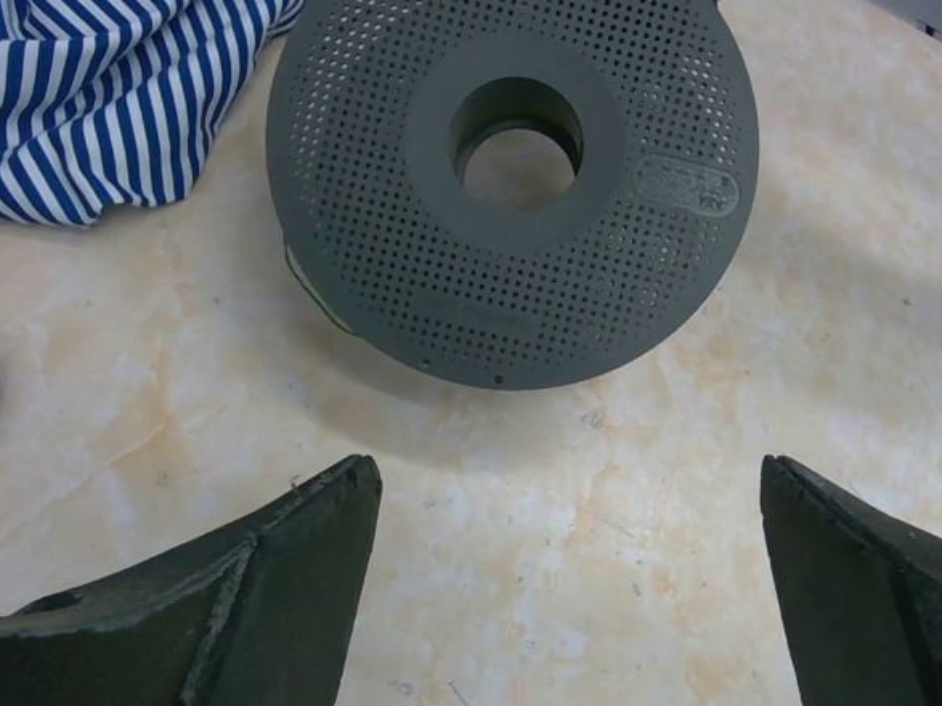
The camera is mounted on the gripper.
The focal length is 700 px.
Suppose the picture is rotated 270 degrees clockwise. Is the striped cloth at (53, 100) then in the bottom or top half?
bottom
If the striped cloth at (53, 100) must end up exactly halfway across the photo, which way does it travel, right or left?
right
